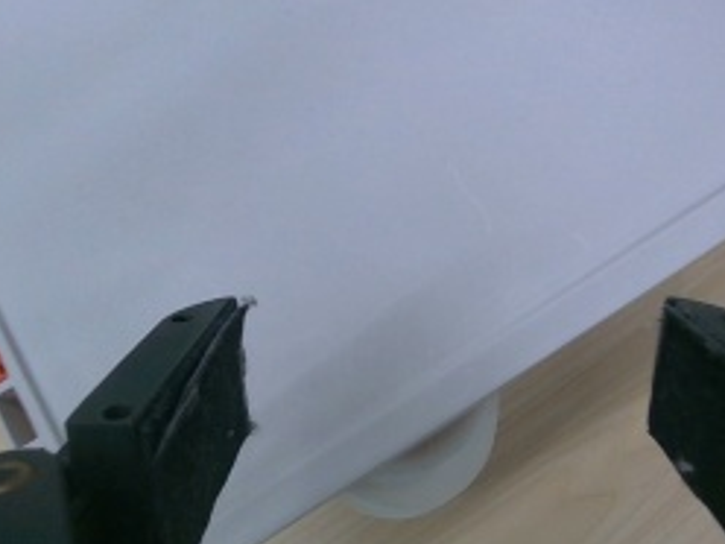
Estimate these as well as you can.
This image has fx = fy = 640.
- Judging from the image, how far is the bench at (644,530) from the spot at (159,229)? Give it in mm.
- about 255 millimeters
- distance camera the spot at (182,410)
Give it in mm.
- about 76 millimeters
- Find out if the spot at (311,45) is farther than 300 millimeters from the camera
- no
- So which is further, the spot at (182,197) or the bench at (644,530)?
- the bench at (644,530)
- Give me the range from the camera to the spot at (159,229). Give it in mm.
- about 151 millimeters
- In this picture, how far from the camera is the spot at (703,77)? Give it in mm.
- about 153 millimeters
